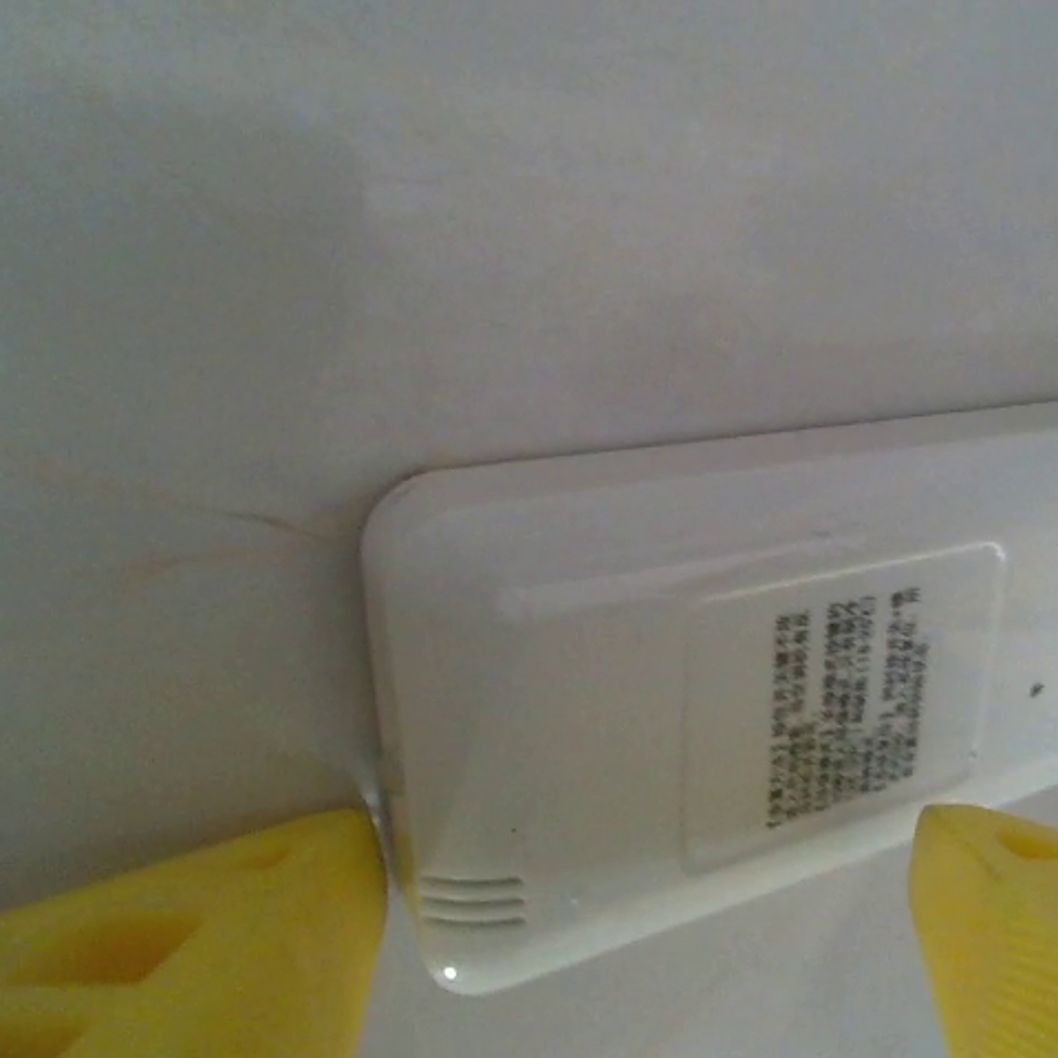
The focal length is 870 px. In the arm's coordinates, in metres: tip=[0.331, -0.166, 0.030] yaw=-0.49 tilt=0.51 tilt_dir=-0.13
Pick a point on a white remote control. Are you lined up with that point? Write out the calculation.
White remote control: pixel (761, 684)
Going straight down, the gripper lands at: (645, 850)
Offset right in the image: about 0.010 m
Offset up in the image: about 0.020 m
Image right, in the arm's axes = (cos(yaw), sin(yaw)) = (cos(-0.49), sin(-0.49)) = (0.882, -0.471)
Image up, in the arm's axes = (-sin(yaw), cos(yaw)) = (0.471, 0.882)
Move = offset right * image right + offset up * image up = 0.010 * (0.882, -0.471) + 0.020 * (0.471, 0.882) = (0.018, 0.013) m
New position = tip + move = (0.331, -0.166) + (0.018, 0.013) = (0.349, -0.153) m
Length of the move = sqrt(0.018^2 + 0.013^2) = 0.022 m
Lined up (within 0.02 m)? 0.022 >= 0.02, so no
